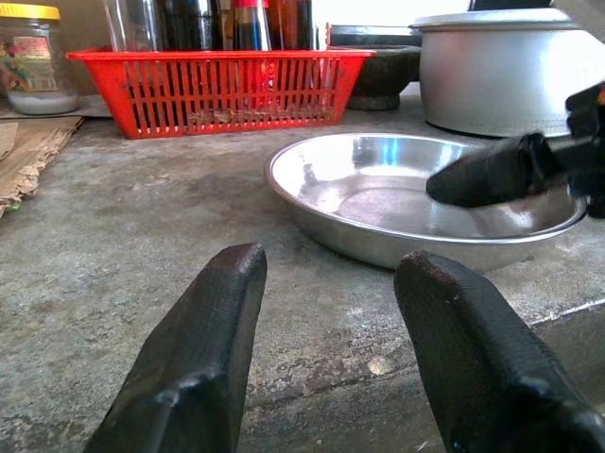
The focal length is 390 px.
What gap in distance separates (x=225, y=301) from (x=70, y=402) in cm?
7.8

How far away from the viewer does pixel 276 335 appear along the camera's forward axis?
0.457ft

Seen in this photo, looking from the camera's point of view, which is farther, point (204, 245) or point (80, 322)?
point (204, 245)

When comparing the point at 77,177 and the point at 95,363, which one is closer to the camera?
the point at 95,363

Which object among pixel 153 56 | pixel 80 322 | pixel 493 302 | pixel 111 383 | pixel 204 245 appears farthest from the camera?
pixel 153 56

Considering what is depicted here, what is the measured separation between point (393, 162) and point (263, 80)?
7.45 inches

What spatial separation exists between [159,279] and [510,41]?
0.37 meters

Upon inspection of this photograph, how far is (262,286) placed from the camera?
0.11m

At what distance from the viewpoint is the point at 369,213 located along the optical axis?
23.4cm

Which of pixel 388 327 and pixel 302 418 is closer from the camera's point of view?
pixel 302 418

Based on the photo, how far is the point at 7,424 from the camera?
0.347ft

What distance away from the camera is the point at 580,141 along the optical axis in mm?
158

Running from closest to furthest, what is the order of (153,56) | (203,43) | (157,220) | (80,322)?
(80,322), (157,220), (153,56), (203,43)

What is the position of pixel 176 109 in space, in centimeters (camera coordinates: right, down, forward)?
(-13.0, -11.6, 38.1)

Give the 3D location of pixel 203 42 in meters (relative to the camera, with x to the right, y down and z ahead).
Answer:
(-0.107, -0.192, 0.397)

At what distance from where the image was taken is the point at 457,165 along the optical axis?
8.06 inches

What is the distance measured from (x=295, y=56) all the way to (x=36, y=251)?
0.29m

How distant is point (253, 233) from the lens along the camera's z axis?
0.690 feet

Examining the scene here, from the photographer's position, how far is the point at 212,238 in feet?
0.67

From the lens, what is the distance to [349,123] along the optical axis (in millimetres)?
464

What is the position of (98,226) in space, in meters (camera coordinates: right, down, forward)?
(-0.117, 0.000, 0.215)

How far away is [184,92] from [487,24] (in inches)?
11.39

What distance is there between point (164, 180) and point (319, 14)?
25.6 cm
